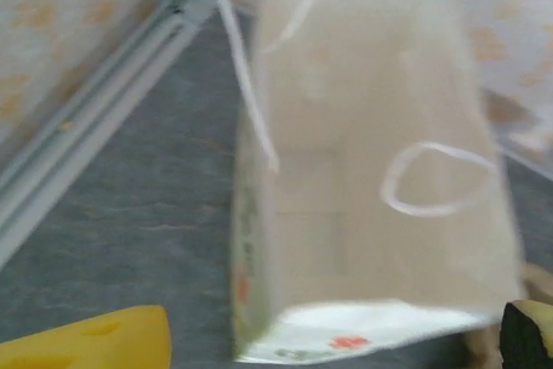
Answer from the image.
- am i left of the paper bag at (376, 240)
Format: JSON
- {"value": true}
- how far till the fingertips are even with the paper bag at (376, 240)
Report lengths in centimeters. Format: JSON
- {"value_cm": 25.7}
